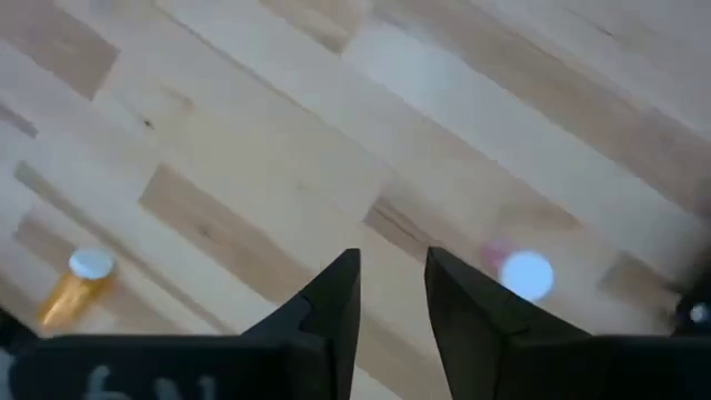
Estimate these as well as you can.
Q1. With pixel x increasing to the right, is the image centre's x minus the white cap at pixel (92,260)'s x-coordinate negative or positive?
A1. positive

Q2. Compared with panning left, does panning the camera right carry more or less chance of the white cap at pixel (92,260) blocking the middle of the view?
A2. less

